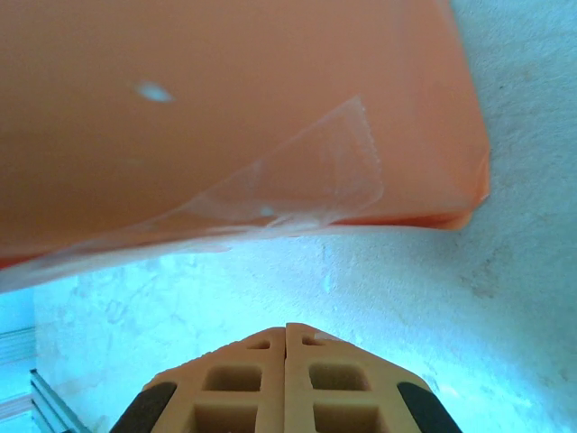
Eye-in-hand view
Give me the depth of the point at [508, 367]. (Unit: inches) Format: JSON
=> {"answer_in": 3.9}
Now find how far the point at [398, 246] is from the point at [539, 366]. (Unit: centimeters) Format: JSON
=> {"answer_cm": 5.0}
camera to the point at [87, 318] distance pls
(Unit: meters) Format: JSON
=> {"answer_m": 0.367}
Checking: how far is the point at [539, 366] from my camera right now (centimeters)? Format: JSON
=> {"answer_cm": 9.5}
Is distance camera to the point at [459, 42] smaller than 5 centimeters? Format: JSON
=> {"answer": false}
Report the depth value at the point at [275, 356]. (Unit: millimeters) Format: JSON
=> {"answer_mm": 74}
